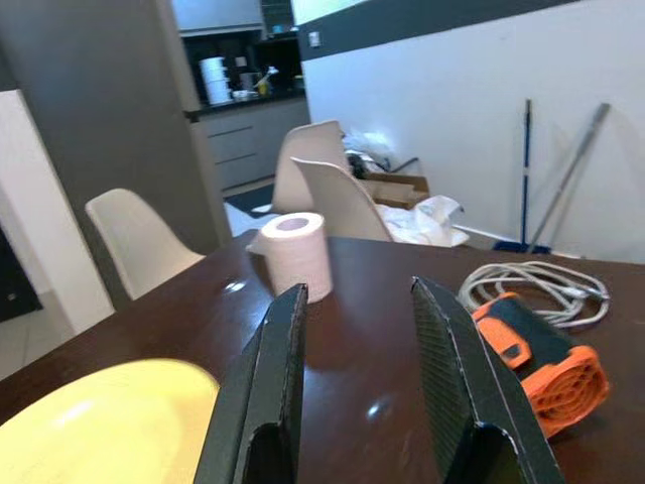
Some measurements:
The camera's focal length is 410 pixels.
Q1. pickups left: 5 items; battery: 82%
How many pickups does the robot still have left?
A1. There are 5 items left to pick up.

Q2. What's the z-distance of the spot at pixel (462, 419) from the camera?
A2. 6.9 cm

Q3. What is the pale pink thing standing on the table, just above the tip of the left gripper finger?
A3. It is a roll of paper, like toilet paper.

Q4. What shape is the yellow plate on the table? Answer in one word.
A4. Round

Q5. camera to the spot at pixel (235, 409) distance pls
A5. 7.0 cm

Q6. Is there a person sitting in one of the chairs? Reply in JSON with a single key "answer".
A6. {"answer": "no"}

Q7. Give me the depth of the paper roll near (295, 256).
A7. 50.9 cm

